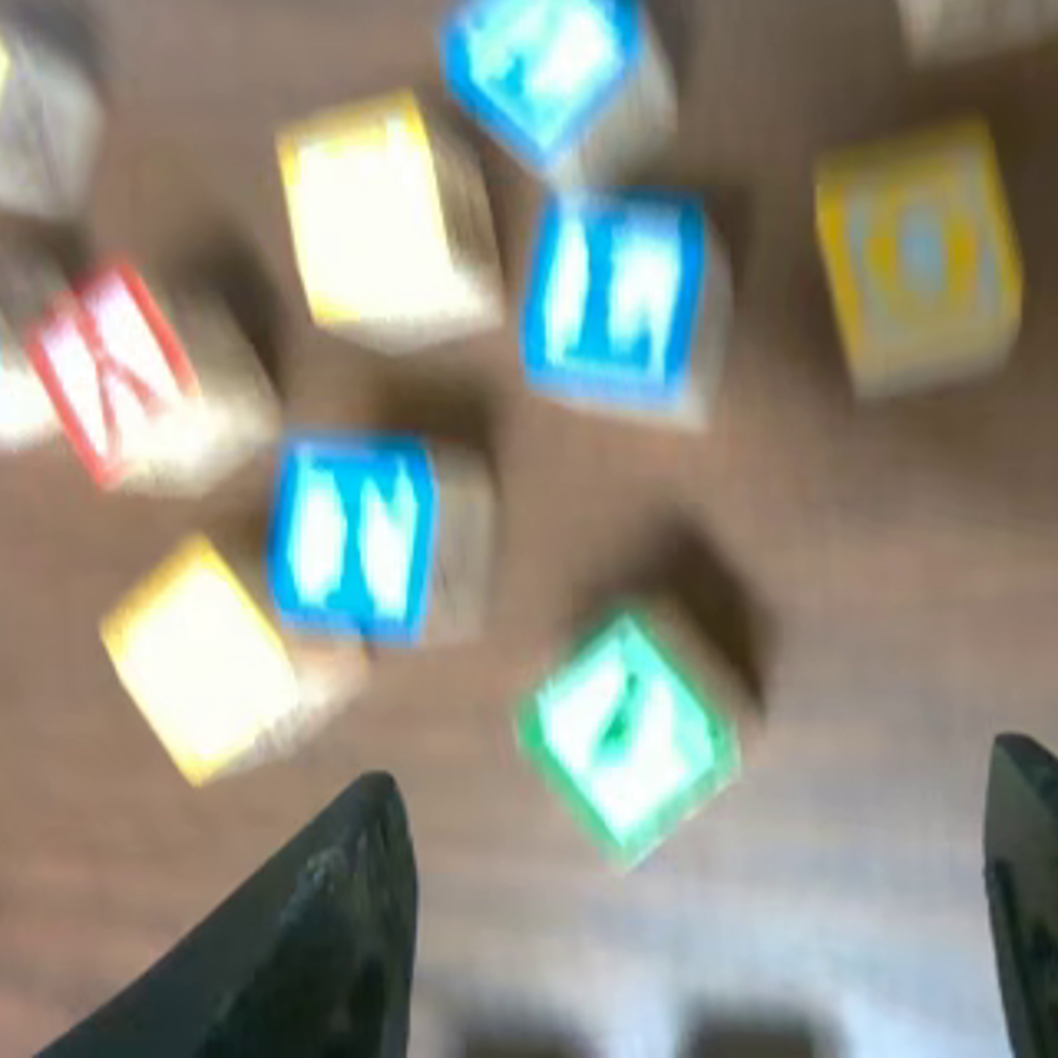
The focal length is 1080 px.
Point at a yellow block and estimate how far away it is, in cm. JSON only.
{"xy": [920, 259], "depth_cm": 17.8}
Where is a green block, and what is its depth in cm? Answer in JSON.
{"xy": [626, 735], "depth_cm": 18.1}
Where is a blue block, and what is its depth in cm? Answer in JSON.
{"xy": [616, 299], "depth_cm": 18.9}
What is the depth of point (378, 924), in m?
0.085
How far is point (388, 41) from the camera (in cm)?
23.8
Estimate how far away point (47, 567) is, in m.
0.245
